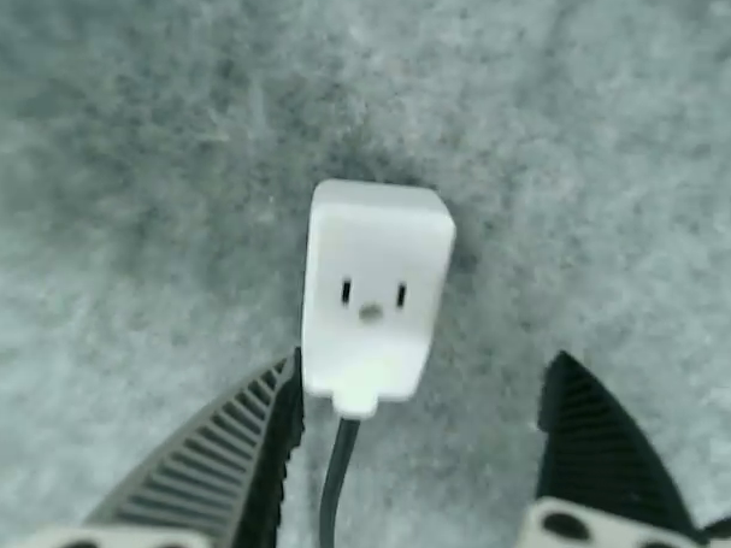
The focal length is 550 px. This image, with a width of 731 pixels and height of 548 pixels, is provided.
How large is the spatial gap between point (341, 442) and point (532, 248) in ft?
0.26

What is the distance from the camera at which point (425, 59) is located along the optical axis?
0.11 metres

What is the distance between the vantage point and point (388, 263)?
0.368 ft

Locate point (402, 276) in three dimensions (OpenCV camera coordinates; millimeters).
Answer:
(8, 1, 114)

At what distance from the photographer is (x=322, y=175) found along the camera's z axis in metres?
0.12

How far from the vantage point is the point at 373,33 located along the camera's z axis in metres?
0.10

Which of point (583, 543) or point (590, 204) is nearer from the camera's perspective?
point (583, 543)

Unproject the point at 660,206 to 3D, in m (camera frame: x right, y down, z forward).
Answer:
(0.071, -0.016, 0.133)

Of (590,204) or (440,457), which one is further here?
(440,457)

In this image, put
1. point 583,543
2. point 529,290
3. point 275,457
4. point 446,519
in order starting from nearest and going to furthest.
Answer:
point 583,543 < point 275,457 < point 529,290 < point 446,519

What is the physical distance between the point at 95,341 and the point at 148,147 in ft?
0.18

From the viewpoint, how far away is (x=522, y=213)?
12.9 centimetres

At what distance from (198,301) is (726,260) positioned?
0.14 m

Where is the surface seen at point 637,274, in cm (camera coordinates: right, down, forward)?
(7.0, 0.0, 14.3)

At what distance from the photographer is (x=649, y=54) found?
11.2cm

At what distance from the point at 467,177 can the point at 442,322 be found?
41 mm

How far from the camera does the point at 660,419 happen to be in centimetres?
18.4

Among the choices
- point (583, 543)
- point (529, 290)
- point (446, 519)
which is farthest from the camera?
point (446, 519)

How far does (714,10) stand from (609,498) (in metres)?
0.10

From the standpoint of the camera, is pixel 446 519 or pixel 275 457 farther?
pixel 446 519

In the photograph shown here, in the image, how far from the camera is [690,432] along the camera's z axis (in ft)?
0.63

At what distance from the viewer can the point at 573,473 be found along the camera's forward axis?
88 mm
